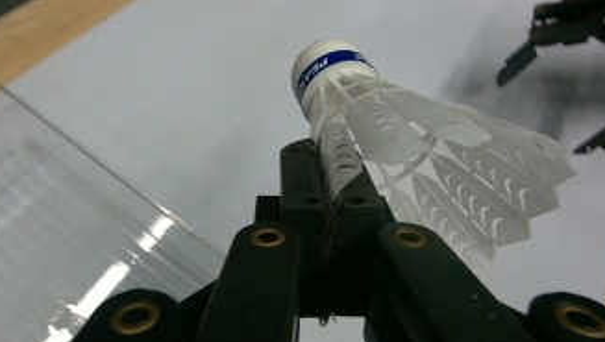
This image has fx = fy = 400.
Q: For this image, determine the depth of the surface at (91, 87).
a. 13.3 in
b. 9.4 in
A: a
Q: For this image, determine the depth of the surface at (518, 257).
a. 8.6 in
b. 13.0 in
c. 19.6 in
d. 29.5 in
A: b
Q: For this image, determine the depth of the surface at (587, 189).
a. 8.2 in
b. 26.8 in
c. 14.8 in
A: c
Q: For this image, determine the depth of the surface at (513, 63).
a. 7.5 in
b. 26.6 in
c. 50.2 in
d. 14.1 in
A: d
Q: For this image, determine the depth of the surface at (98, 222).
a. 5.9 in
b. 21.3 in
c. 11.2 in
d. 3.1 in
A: c
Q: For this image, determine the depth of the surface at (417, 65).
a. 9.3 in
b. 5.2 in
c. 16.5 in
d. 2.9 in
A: c
